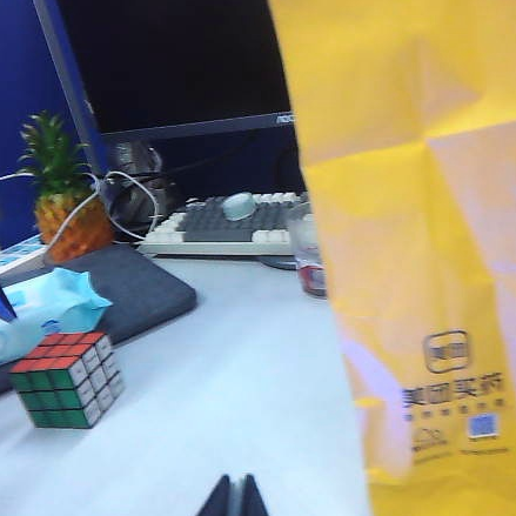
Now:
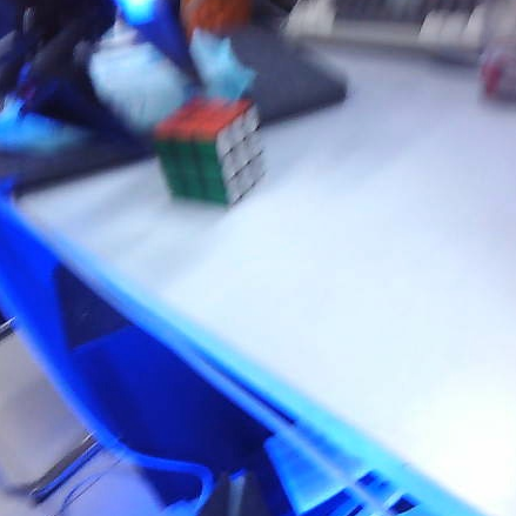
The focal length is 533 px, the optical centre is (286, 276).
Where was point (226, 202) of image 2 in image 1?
[86, 424]
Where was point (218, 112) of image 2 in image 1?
[72, 346]
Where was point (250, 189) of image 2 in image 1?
[111, 406]
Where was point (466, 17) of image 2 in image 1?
[283, 230]
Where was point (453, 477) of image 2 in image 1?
out of view
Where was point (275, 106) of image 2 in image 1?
[132, 325]
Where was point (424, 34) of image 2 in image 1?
[256, 244]
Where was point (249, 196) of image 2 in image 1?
[109, 413]
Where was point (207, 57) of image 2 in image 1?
[65, 293]
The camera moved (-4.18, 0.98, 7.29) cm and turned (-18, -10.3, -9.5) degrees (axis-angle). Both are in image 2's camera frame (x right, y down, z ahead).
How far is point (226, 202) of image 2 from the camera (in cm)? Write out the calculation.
In image 1: (86, 424)
Lens distortion: small
Corrected for the turn = (86, 424) rotated by (18, 10.3, 9.5) degrees = (187, 226)
Parallax in x = 187 - 226 = -39 px
Pixels from centre = 187 - 286 = -99 px
Depth = (focal length × move right - pixels from centre × move ahead) / parallax = (533 × (-4.18) - (-99) × 7.29) / (-39) = (-2227.94 - (-721.71)) / (-39) = -1506.23 / (-39) = 38.6 cm
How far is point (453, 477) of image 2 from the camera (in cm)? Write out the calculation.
In image 1: out of view, so can't triangulate
Depth ≈ 21.3 cm
